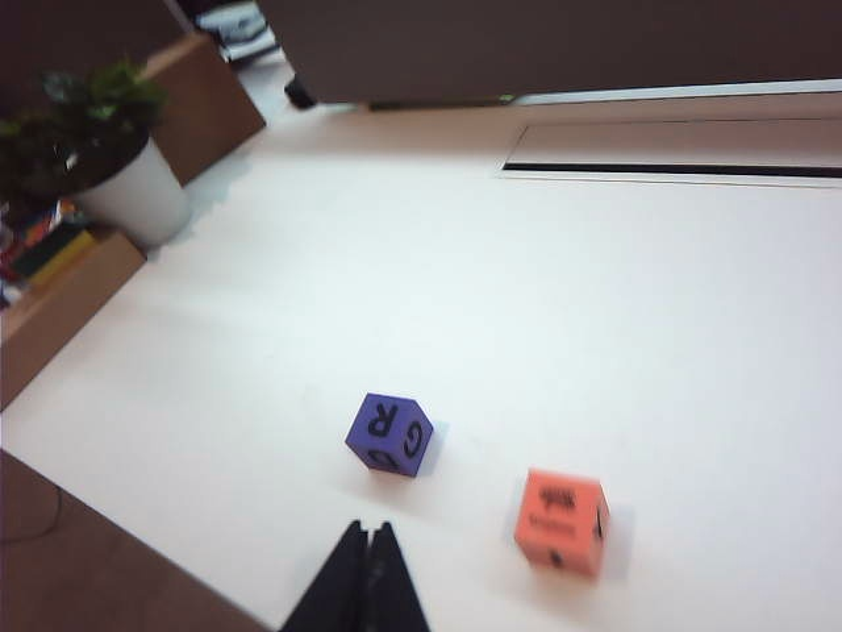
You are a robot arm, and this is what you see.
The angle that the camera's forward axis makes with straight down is 46°.
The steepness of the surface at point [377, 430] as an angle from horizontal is 1°.
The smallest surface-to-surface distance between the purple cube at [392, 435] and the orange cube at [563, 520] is 11 cm.
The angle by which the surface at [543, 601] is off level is 0°.
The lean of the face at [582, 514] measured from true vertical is 88°.
